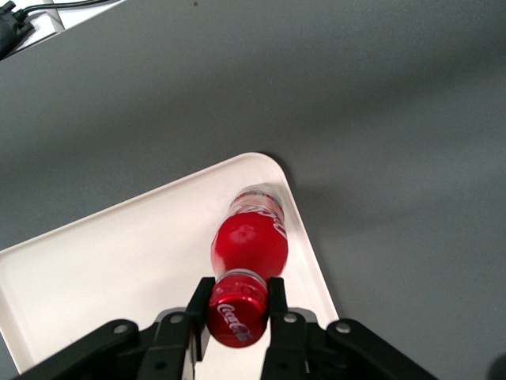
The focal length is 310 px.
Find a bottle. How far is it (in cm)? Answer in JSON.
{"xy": [250, 245], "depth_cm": 17.9}
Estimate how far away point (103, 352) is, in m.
0.09
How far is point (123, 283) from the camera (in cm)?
33.5
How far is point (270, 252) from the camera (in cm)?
18.2
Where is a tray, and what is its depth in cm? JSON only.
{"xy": [132, 261], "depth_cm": 33.1}
